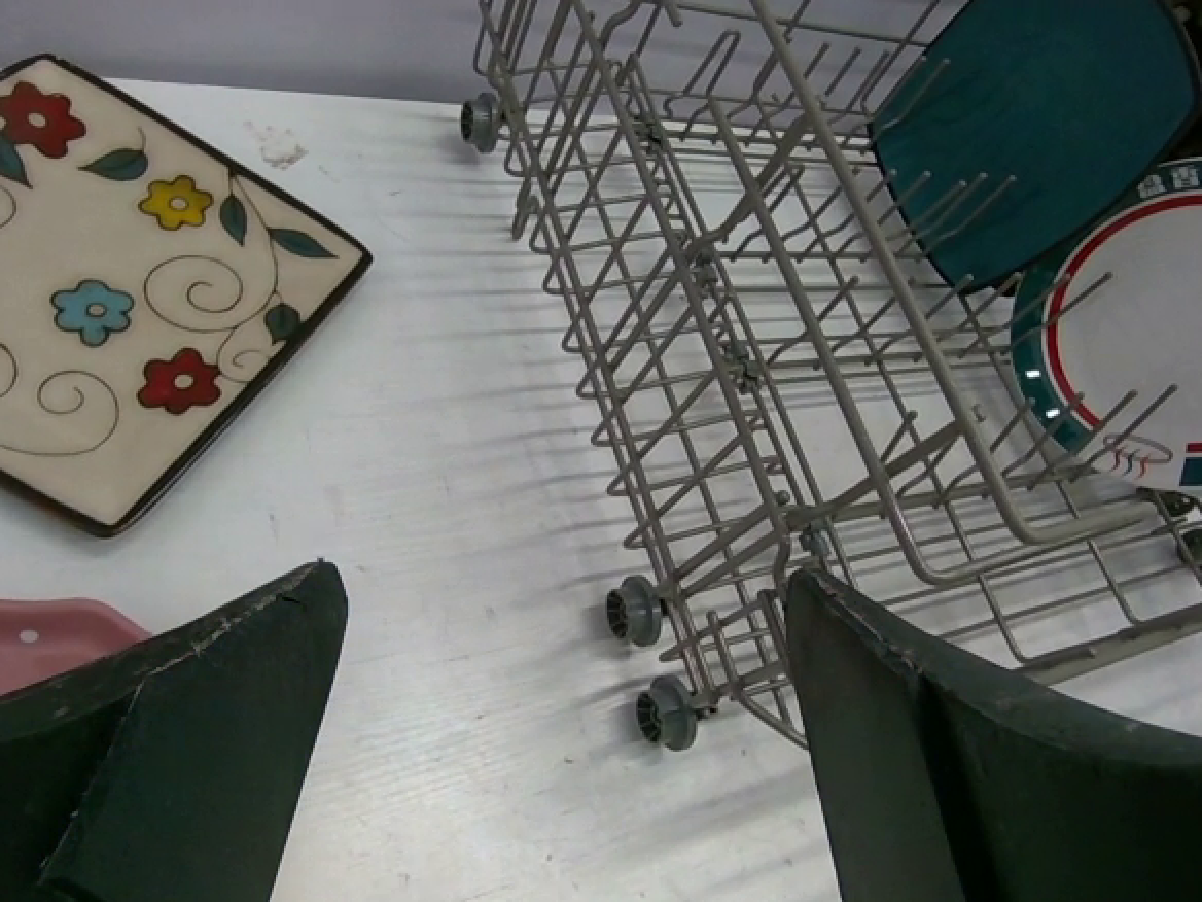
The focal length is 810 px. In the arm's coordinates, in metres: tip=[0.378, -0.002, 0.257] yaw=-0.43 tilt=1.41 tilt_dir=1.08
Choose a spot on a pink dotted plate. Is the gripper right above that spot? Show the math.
Pink dotted plate: at (9, 645)
Spot straight below the gripper: (387, 793)
Offset right in the image ≈ -0.156 m
Offset up in the image ≈ 0.044 m
Image right, in the arm's axes = (cos(yaw), sin(yaw)) = (cos(-0.43), sin(-0.43)) = (0.909, -0.417)
Image up, in the arm's axes = (-sin(yaw), cos(yaw)) = (0.417, 0.909)
Move = offset right · image right + offset up · image up = -0.156 · (0.909, -0.417) + 0.044 · (0.417, 0.909) = (-0.123, 0.105) m
Target = tip + move = (0.378, -0.002) + (-0.123, 0.105) = (0.255, 0.103) m
Distance to move = √((-0.123)² + 0.105²) = 0.162 m
Lined up (within 0.02 m)? 0.162 ≥ 0.02, so no
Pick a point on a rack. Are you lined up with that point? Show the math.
Rack: at (814, 404)
Spot straight below the gripper: (387, 793)
Offset right in the image ≈ 0.242 m
Offset up in the image ≈ 0.255 m
Image right, in the arm's axes = (cos(yaw), sin(yaw)) = (cos(-0.43), sin(-0.43)) = (0.909, -0.417)
Image up, in the arm's axes = (-sin(yaw), cos(yaw)) = (0.417, 0.909)
Move = offset right · image right + offset up · image up = 0.242 · (0.909, -0.417) + 0.255 · (0.417, 0.909) = (0.326, 0.131) m
Target = tip + move = (0.378, -0.002) + (0.326, 0.131) = (0.704, 0.129) m
Distance to move = √(0.326² + 0.131²) = 0.351 m
Lined up (within 0.02 m)? 0.351 ≥ 0.02, so no
